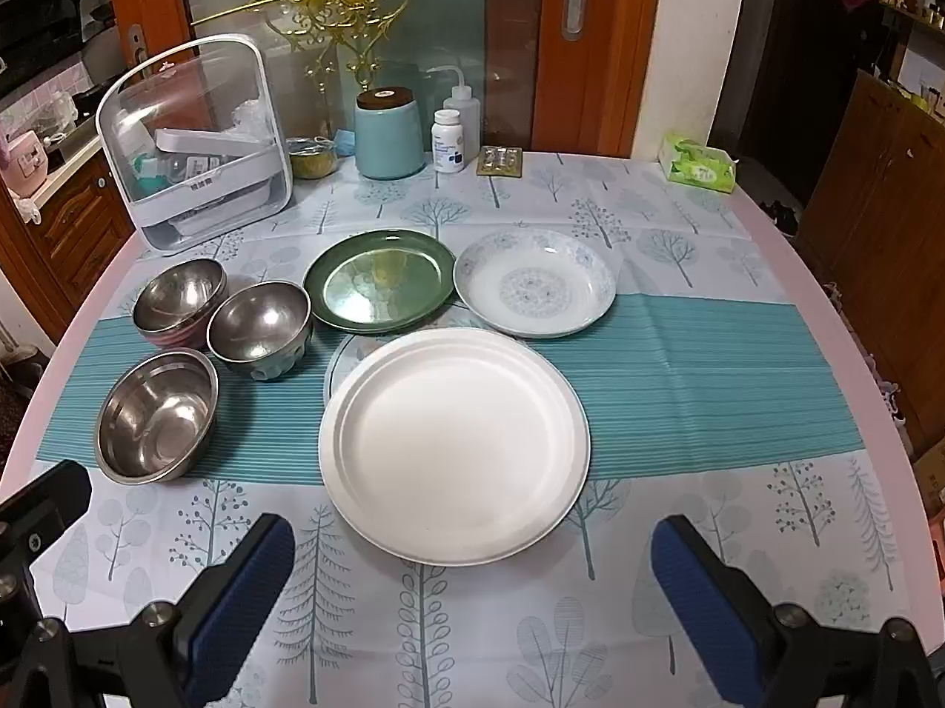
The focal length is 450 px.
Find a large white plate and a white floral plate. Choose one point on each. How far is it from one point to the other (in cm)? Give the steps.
Large white plate: at (455, 442), depth: about 38.6 cm
White floral plate: at (534, 281), depth: about 50.5 cm
Difference across the image: about 18.8 cm
Depth difference = 50.5 - 38.6 = 11.9 cm
Distance = sqrt(difference across the image^2 + depth difference^2) = sqrt(18.8^2 + 11.9^2) = 22.2 cm
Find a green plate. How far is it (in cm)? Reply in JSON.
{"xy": [377, 281], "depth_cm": 49.6}
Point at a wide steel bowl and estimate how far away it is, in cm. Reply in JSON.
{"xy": [175, 305], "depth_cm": 43.5}
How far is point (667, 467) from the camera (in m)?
0.371
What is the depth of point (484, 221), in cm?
58.1
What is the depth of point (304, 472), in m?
0.367
